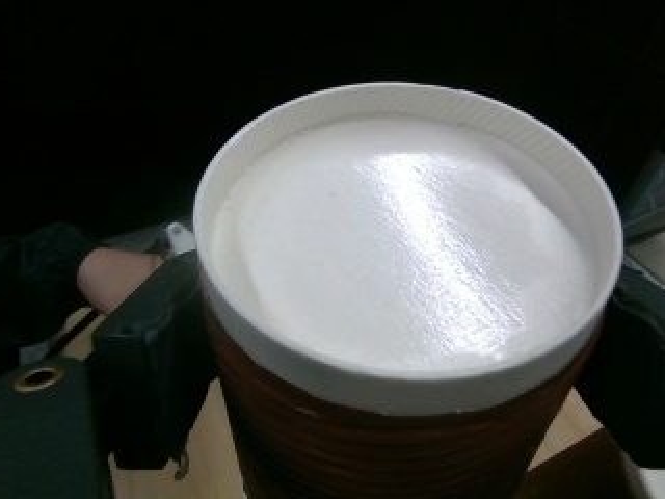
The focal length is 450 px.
The point at 113,381 — depth, in inches? Tell me briefly.
Roughly 2.7 inches from the viewpoint.
The point at 50,396 — depth, in inches? Tell me briefly.
Roughly 2.4 inches from the viewpoint.
The point at 663,165 — depth, in inches? Tell me briefly.
Roughly 56.0 inches from the viewpoint.
The point at 69,375 — depth, in inches? Tell me briefly.
Roughly 2.5 inches from the viewpoint.
The point at 142,200 — depth, in inches? Tell me briefly.
Roughly 35.5 inches from the viewpoint.
The point at 485,127 — depth, in inches? Tell me briefly.
Roughly 3.6 inches from the viewpoint.
